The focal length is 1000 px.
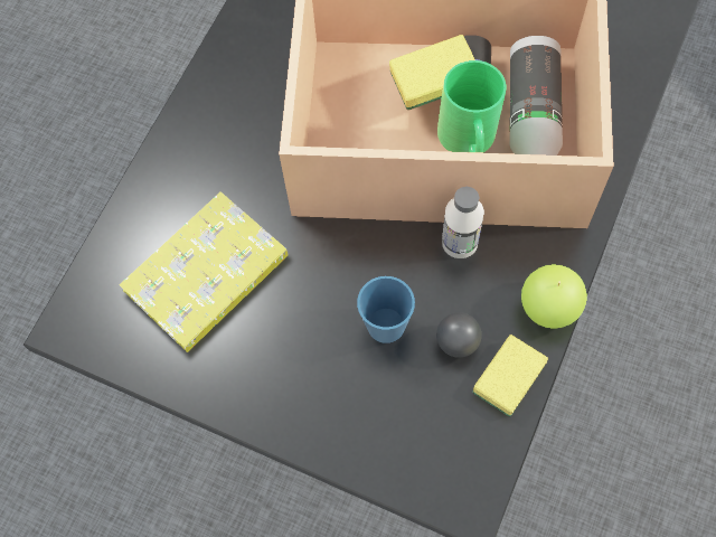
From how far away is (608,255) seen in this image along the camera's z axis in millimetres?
2099

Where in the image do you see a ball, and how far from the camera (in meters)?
(459, 335), 1.237 meters

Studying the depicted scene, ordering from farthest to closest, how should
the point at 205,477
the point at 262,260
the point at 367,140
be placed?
the point at 205,477
the point at 367,140
the point at 262,260

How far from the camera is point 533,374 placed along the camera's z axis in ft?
4.09

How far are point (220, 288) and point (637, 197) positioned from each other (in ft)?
3.80

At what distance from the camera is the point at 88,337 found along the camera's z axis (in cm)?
130.9

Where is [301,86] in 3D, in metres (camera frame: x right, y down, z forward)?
(-0.075, -0.240, 1.314)

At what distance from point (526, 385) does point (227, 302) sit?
39.6cm

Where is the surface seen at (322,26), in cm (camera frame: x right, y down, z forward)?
(-5.1, -35.2, 144.6)

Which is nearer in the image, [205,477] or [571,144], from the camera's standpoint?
[571,144]

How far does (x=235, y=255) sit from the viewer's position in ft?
4.36

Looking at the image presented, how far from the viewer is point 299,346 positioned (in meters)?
1.30

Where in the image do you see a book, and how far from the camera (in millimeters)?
(204,271), 1320 millimeters

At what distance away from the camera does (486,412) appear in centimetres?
125.4

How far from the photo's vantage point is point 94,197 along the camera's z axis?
2191mm

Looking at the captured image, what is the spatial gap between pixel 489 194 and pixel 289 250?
11.02 inches

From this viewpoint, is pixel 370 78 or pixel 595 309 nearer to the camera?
pixel 370 78

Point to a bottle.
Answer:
(462, 223)

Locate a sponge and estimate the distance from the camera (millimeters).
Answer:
(427, 71), 1356 millimeters

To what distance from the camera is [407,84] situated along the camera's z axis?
1351mm

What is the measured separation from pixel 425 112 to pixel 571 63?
22.5 centimetres
